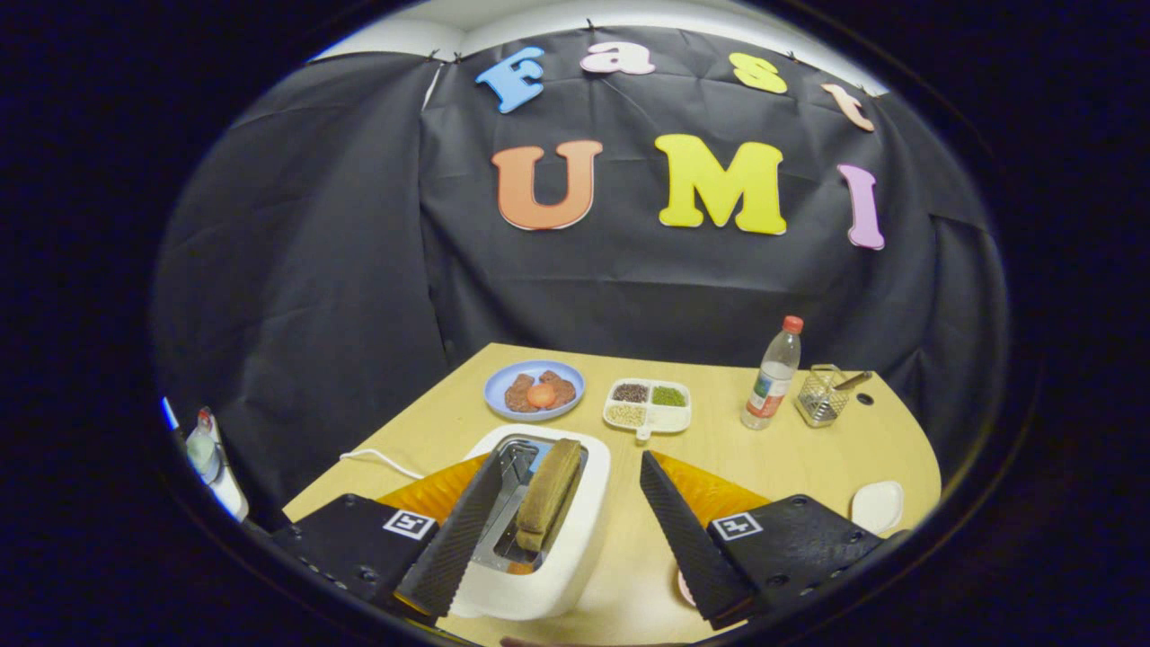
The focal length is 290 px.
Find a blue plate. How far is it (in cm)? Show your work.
Location: (536, 367)
Endpoints: (484, 390), (583, 390)
Size in pixels = 583 - 484 = 99 px
Physical size ≈ 20.3 cm
Depth = focal length × physical size / size in pixels = 290 × 20.3 / 99 = 59.5 cm
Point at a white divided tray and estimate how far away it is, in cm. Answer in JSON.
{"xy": [665, 419], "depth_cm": 47.4}
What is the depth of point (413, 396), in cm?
82.1
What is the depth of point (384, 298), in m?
0.693
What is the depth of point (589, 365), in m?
0.697
